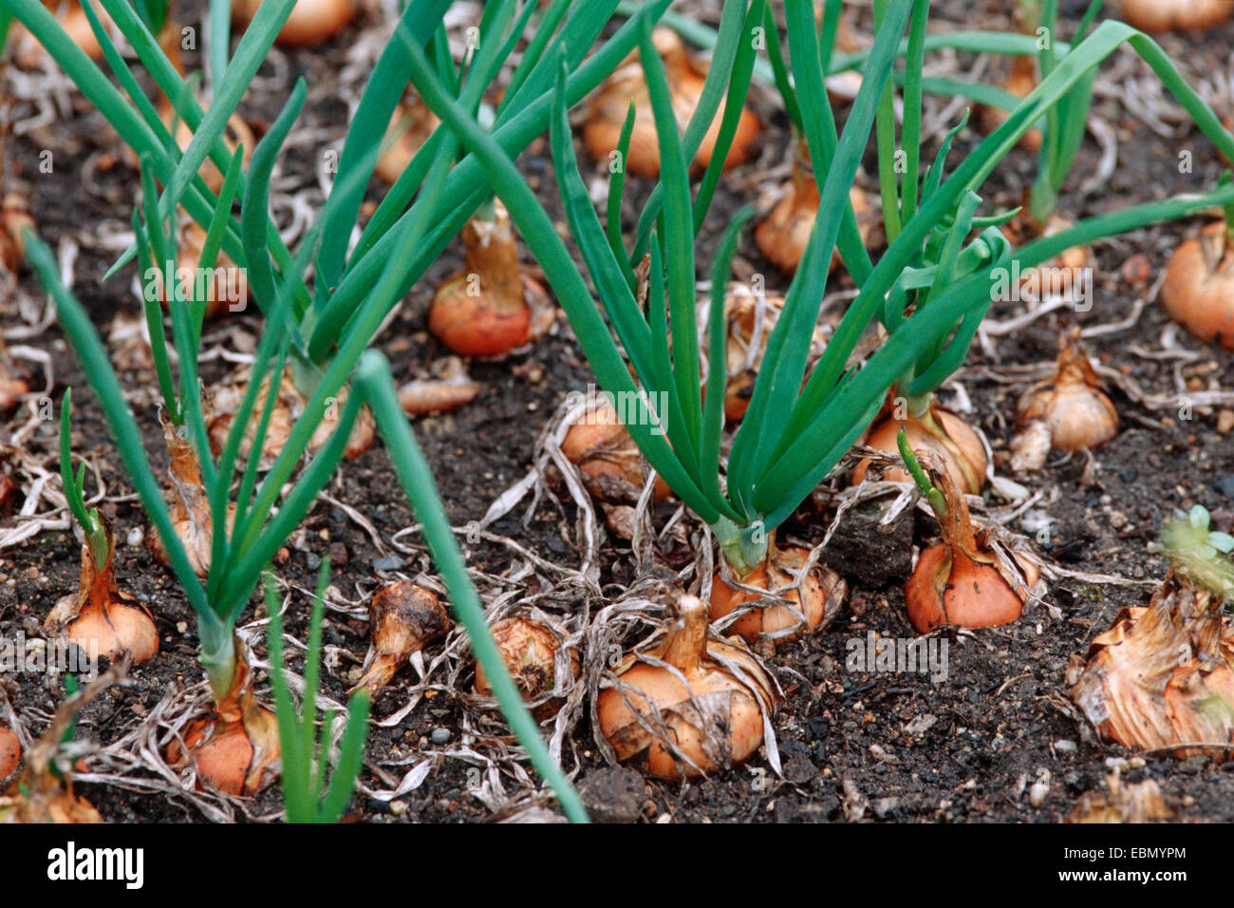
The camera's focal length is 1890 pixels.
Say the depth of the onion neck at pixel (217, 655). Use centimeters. Approximately 42.7 centimeters.
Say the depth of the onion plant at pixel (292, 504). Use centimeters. Approximately 39.1 centimeters.
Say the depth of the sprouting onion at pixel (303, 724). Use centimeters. Approximately 38.4 centimeters.
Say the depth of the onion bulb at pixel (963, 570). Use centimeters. Approximately 48.2 centimeters.
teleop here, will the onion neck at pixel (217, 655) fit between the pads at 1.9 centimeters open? yes
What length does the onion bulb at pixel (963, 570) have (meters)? It comes to about 0.047 meters.
